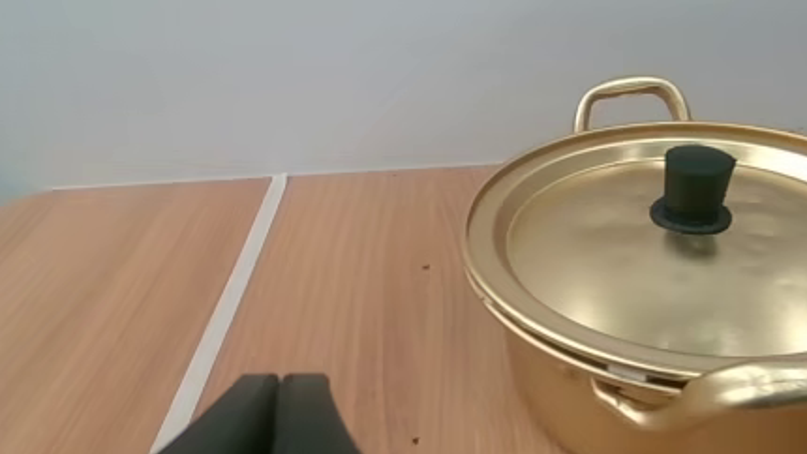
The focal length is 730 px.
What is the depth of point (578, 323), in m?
0.240
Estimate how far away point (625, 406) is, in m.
0.229
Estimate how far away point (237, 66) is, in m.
0.483
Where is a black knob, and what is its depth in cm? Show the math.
Position in the image: (691, 188)
Edges: (685, 235), (707, 146)
Span in pixels = √((707 − 685)² + (235 − 146)²) = 92 px
Actual span ≈ 3.3 cm
Depth = focal length × actual span / span in pixels = 730 × 3.3 / 92 = 26.2 cm
